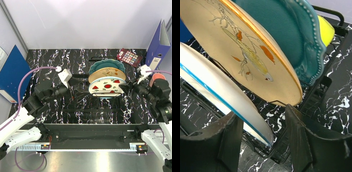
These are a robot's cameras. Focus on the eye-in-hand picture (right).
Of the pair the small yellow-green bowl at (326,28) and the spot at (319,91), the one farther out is the spot at (319,91).
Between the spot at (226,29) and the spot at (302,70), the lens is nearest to the spot at (226,29).
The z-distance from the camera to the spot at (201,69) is 0.09 metres.
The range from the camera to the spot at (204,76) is 0.09 metres.
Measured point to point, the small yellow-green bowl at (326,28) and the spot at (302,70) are 0.09 metres apart.
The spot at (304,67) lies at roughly 0.20 metres from the camera.
